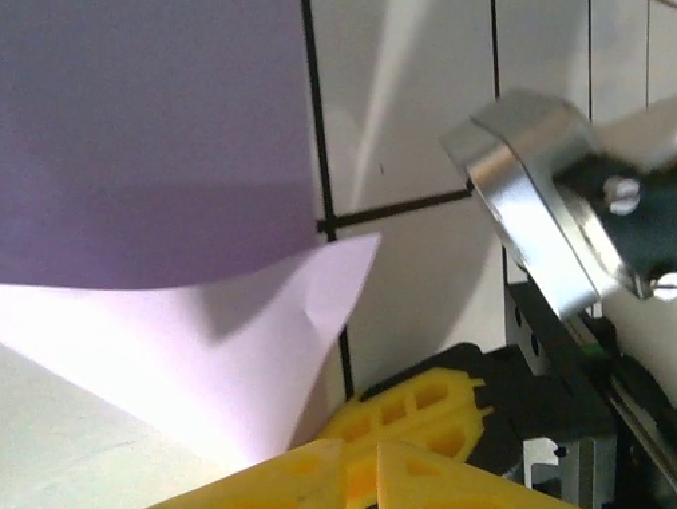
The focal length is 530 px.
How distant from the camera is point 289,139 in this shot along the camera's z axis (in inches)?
5.59

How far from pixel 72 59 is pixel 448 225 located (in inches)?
5.24

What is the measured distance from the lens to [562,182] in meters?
0.091

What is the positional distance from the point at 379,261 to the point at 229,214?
0.188 ft

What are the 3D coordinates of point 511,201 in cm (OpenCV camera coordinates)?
(3.2, -1.0, 9.8)

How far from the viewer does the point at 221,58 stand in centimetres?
12.7

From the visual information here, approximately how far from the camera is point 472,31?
7.86 inches

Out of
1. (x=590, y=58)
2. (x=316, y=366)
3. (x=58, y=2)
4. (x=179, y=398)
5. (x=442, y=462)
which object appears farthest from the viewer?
(x=590, y=58)

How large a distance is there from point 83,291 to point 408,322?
108 mm

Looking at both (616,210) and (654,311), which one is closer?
(616,210)

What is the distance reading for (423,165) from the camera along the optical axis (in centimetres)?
18.3

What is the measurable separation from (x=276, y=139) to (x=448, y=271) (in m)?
0.090

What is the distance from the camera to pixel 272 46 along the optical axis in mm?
136

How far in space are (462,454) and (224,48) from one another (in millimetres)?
109

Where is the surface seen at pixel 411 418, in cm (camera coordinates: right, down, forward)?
(1.9, 4.3, 13.6)

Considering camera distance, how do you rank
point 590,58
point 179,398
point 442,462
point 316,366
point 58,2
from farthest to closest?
point 590,58 → point 316,366 → point 179,398 → point 58,2 → point 442,462

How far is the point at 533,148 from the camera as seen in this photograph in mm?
94

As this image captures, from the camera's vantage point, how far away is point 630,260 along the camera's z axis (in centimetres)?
8.7

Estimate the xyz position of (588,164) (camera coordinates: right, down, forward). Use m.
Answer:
(0.043, -0.016, 0.090)

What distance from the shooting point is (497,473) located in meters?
0.109

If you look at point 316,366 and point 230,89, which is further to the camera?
point 316,366

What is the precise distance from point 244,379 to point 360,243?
5.5cm
